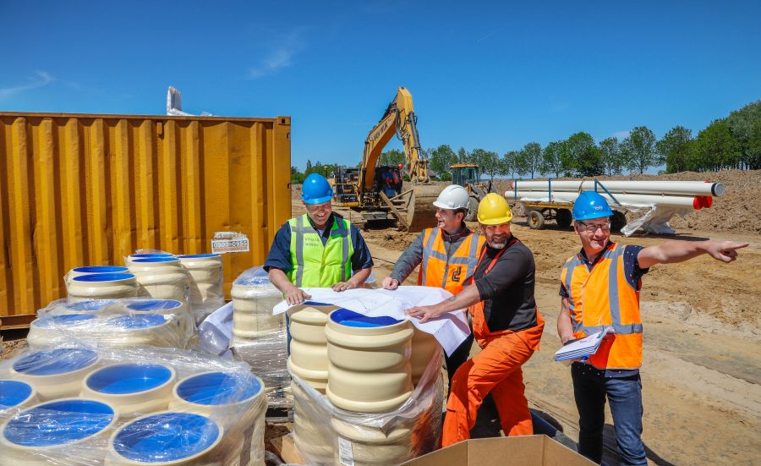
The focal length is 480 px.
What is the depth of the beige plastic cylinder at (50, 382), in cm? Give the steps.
Opposite edges: (11, 371), (100, 366)
Physical size ≈ 37.8 cm
Size in pixels = √((100 - 11)² + (371 - 366)²) = 89 px
Depth = focal length × physical size / size in pixels = 480 × 37.8 / 89 = 203.9 cm
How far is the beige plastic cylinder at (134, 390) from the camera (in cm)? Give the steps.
Opposite edges: (81, 390), (172, 390)
Physical size ≈ 37.0 cm
Size in pixels = 172 - 81 = 91 px
Depth = focal length × physical size / size in pixels = 480 × 37.0 / 91 = 195.2 cm
